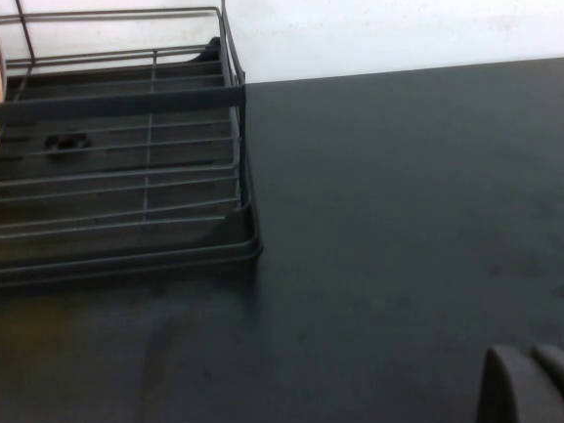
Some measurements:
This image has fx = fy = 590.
The range from the camera to point (206, 419) is 30cm.
The real-world distance between point (469, 150) and point (248, 407) is approximately 30cm.
Relative to the camera, point (443, 159) sits at a depth of 48cm.
